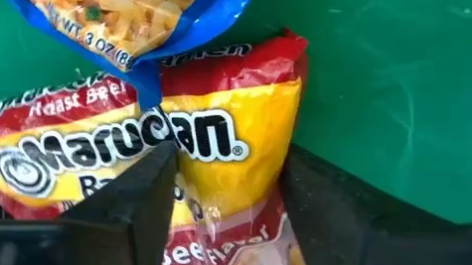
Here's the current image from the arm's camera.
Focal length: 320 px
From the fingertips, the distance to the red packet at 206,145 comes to 22 millimeters.
